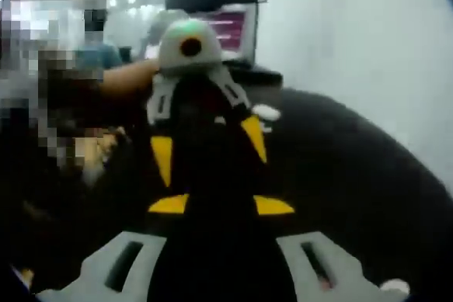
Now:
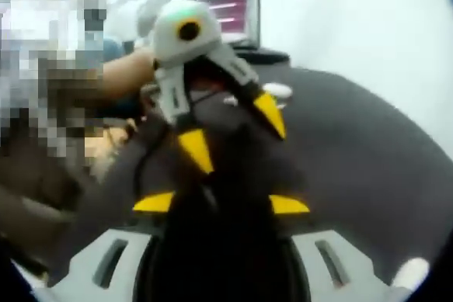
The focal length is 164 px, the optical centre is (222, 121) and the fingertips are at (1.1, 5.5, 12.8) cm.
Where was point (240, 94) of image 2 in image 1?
[229, 115]
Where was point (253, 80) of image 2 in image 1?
[244, 103]
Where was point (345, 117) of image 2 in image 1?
[329, 141]
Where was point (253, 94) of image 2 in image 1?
[242, 116]
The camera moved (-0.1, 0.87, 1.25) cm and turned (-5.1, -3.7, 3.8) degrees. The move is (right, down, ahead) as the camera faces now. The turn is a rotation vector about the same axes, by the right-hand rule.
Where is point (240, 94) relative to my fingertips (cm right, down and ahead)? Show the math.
In image 1: (229, 115)
Lens distortion: small
With the camera's turn undone = (229, 115) rotated by (5.1, 3.7, -3.8) degrees = (239, 99)
Disparity in y = 99 - 94 = 5 px, too small to triangulate
Estimated depth: about 17.3 cm
Right of the camera = (x - centre x) * depth / focal length = (240 - 222) * 17.3 / 164 = 1.9 cm
Down from the camera = (y - centre y) * depth / focal length = (94 - 121) * 17.3 / 164 = -2.8 cm
From the fingertips = (right, down, depth) - fingertips = (1.9, -2.8, 17.3) - (1.1, 5.5, 12.8) = (0.8, -8.3, 4.5) cm
Would closing now pinch that exact spot? no
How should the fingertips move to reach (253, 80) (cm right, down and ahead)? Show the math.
In image 1: (244, 103)
Lens distortion: small
With the camera's turn undone = (244, 103) rotated by (5.1, 3.7, -3.8) degrees = (254, 86)
Disparity in y = 86 - 80 = 6 px, too small to triangulate
Estimated depth: about 17.2 cm
Right of the camera: about 3.4 cm
Down from the camera: about -4.5 cm
From the fingertips = (right, down, depth) - fingertips = (3.4, -4.5, 17.2) - (1.1, 5.5, 12.8) = (2.3, -10.0, 4.4) cm
Would closing now pinch that exact spot? no
